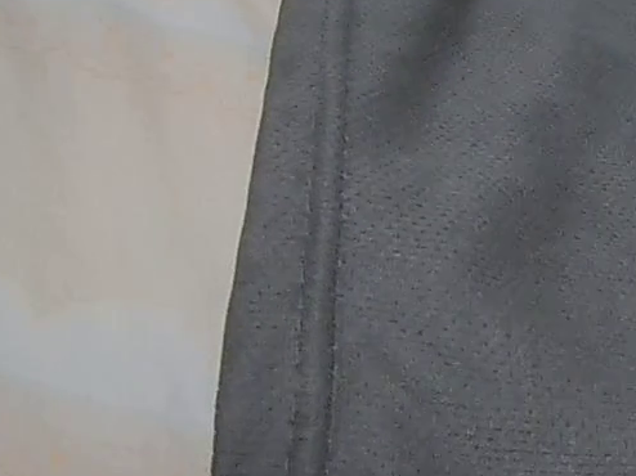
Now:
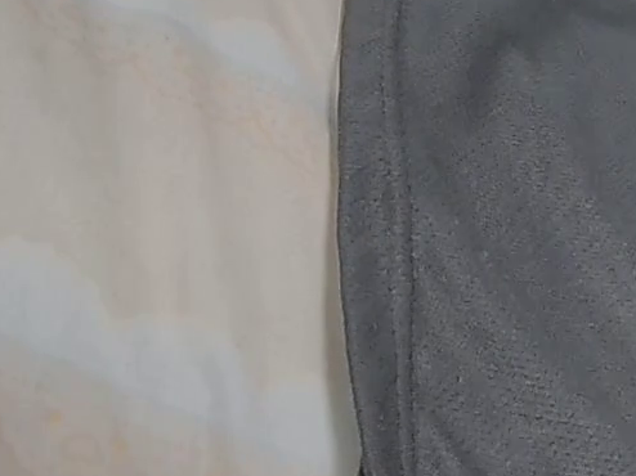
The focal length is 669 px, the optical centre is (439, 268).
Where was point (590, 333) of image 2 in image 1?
[624, 262]
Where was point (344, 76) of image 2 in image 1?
[302, 26]
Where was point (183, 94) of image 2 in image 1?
[121, 71]
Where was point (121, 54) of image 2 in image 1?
[51, 43]
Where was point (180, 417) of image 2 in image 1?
[140, 415]
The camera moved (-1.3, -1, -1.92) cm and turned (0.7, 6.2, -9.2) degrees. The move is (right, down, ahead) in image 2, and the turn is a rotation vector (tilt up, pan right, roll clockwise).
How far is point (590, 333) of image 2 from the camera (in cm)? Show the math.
Same point in image 1: (624, 262)
Lens distortion: small
Corrected for the turn = (624, 262) rotated by (-0.7, -6.2, 9.2) degrees = (546, 293)
Parallax in x = 546 - 590 = -44 px
Pixels from centre = 546 - 439 = 107 px
Depth = (focal length * move right - pixels from centre * move ahead) / parallax = (669 * (-1.3) - 107 * (-1.92)) / (-44) = (-869.7 - (-205.44)) / (-44) = -664.26 / (-44) = 15.1 cm
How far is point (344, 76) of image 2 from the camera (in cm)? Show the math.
Same point in image 1: (302, 26)
Lens distortion: too large to triangulate
Depth by eye: about 15.2 cm
